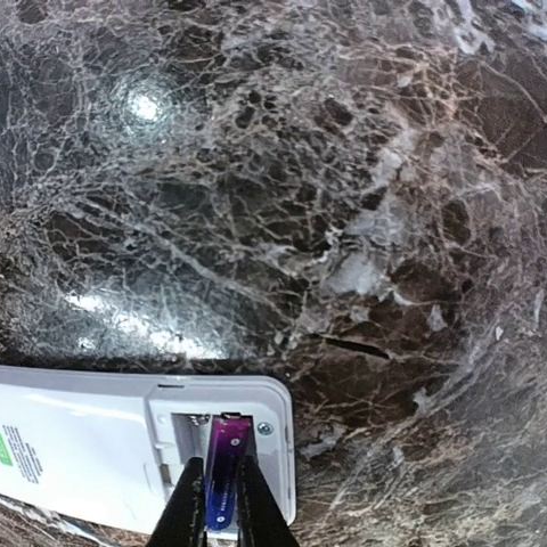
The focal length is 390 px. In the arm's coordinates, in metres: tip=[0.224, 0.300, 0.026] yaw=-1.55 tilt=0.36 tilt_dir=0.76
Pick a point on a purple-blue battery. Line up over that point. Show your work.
Purple-blue battery: pixel (231, 432)
Spot straight below the gripper: (222, 467)
Error right in the image ≈ 0.002 m
Error up in the image ≈ 0.012 m
Image right, in the arm's axes = (cos(yaw), sin(yaw)) = (cos(-1.55), sin(-1.55)) = (0.021, -1.000)
Image up, in the arm's axes = (-sin(yaw), cos(yaw)) = (1.000, 0.021)
Move = error right × image right + error up × image up = 0.002 × (0.021, -1.000) + 0.012 × (1.000, 0.021) = (0.012, -0.002) m
Target = tip + move = (0.224, 0.300) + (0.012, -0.002) = (0.236, 0.298) m
Distance to move = √(0.012² + (-0.002)²) = 0.012 m
Lined up before moving (within 0.02 m)? 0.012 < 0.02, so yes
